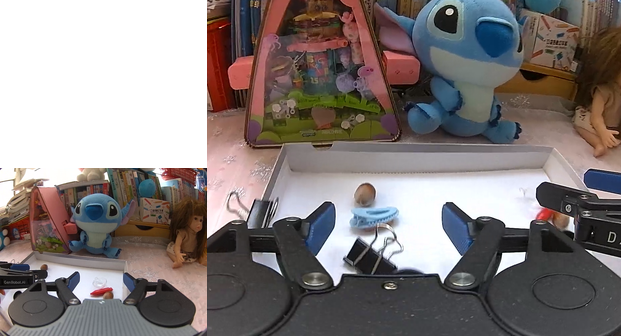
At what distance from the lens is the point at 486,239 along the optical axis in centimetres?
8.6

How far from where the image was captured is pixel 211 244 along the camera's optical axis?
0.217 feet

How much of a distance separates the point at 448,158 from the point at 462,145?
19mm

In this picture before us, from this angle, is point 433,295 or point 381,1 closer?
point 433,295

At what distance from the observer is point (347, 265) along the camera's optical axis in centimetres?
16.5

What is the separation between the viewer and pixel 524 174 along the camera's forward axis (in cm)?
27.4

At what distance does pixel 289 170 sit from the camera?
0.219 metres

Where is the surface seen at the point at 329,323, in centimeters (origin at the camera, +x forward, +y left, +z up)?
(4.6, 1.8, -3.5)

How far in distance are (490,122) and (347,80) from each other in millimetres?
180

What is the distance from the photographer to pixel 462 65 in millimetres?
251

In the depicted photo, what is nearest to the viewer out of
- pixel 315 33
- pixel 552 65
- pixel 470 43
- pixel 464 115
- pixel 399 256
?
pixel 399 256

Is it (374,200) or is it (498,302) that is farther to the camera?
(374,200)

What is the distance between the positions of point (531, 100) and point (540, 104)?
23 mm

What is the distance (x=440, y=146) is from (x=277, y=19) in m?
0.199

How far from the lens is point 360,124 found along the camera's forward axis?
0.271 meters

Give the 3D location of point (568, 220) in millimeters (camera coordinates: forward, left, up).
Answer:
(214, -156, -56)

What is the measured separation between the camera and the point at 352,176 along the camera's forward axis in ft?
0.761

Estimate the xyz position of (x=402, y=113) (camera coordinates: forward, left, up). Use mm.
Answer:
(311, 15, 69)

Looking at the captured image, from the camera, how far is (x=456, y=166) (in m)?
0.254

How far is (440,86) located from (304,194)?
189 millimetres

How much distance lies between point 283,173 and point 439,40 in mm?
206

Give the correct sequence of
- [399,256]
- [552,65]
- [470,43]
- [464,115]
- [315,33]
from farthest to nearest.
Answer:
[552,65], [464,115], [470,43], [315,33], [399,256]

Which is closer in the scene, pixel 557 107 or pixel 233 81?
pixel 233 81
